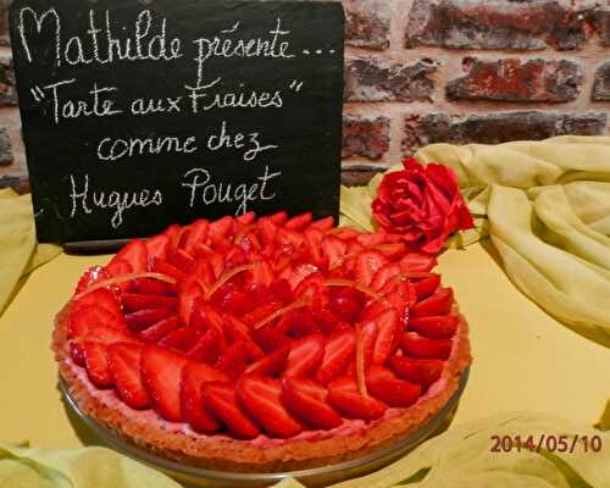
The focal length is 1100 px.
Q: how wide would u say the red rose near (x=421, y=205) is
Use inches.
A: 3 in
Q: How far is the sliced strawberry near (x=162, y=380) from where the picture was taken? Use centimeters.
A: 65 cm
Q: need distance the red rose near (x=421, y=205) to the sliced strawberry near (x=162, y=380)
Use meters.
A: 0.33 m
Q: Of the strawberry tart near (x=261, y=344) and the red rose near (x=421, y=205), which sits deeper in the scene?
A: the red rose
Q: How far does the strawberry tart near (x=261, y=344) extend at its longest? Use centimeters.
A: 26 cm
